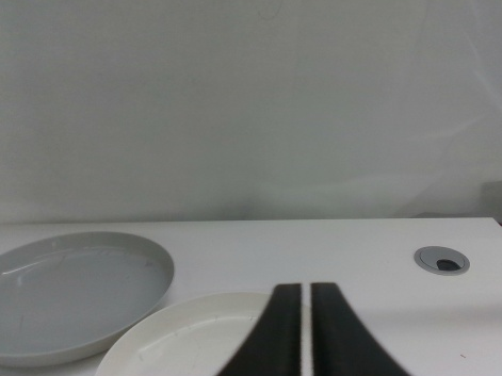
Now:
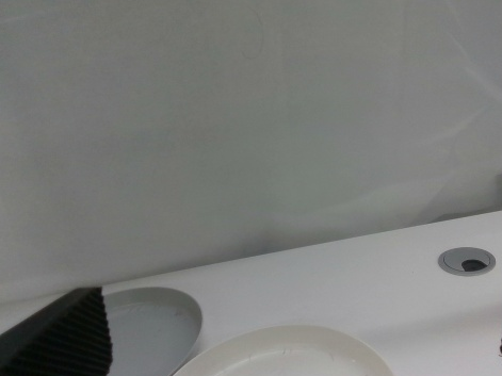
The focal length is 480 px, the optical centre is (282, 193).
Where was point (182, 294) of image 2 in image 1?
[156, 246]
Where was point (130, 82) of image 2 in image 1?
[137, 20]
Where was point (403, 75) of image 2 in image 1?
[414, 66]
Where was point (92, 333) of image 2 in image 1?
on the gripper
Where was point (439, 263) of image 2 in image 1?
[415, 258]
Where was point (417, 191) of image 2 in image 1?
[404, 184]
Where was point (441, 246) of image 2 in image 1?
[419, 242]
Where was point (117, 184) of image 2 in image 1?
[106, 123]
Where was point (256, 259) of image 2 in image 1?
[235, 224]
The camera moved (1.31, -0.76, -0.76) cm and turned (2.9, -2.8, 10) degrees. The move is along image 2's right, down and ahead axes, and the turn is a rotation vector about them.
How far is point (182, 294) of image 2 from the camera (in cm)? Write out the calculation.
Same point in image 1: (156, 246)
Lens distortion: small
With the camera's turn undone = (156, 246) rotated by (-2.9, 2.8, -10) degrees = (193, 289)
Parallax in x = 193 - 182 = 11 px
Pixels from centre = 193 - 282 = -89 px
Depth = (focal length * move right - pixels from centre * move ahead) / parallax = (480 * 1.31 - (-89) * (-0.76)) / 11 = (628.8 - 67.64) / 11 = 561.16 / 11 = 51.0 cm
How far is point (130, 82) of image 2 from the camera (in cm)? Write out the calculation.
Same point in image 1: (137, 20)
Lens distortion: small
With the camera's turn undone = (137, 20) rotated by (-2.9, 2.8, -10) degrees = (139, 74)
Parallax in x = 139 - 130 = 9 px, too small to triangulate
Depth ~ 53.8 cm
